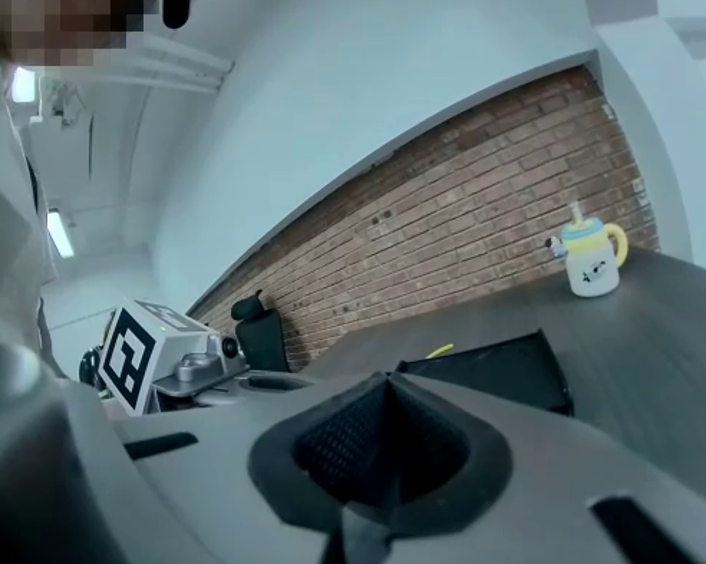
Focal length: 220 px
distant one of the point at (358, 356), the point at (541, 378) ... the point at (358, 356)
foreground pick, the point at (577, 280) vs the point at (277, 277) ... the point at (577, 280)
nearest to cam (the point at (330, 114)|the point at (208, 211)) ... the point at (330, 114)
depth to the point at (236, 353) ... 18.1 centimeters
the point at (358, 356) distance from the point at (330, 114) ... 100.1 centimeters
